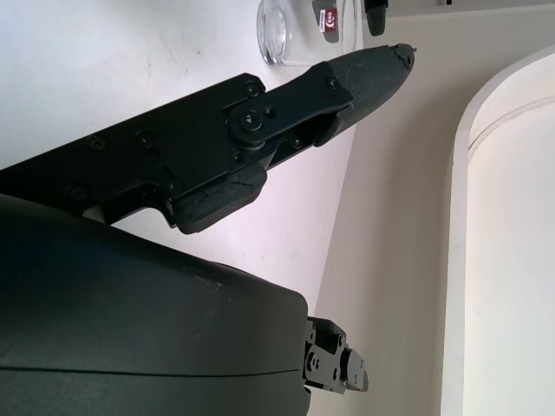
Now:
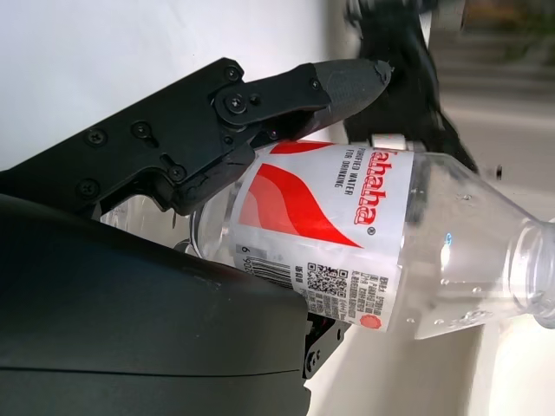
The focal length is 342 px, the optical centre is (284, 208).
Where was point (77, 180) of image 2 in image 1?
on the gripper
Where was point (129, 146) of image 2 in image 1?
on the gripper
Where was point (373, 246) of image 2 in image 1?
out of view
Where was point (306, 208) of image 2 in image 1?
out of view
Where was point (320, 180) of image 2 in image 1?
out of view
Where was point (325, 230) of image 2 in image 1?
out of view
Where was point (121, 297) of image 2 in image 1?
on the gripper
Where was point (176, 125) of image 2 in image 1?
moved
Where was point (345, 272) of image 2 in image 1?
out of view
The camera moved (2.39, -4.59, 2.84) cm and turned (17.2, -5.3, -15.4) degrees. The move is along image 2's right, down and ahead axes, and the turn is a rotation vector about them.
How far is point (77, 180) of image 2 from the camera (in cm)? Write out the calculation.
Same point in image 1: it moves with the camera, so can't triangulate
Estimated depth ~ 6.7 cm
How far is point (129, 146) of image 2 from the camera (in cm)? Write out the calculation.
Same point in image 1: it moves with the camera, so can't triangulate
Estimated depth ~ 7.2 cm
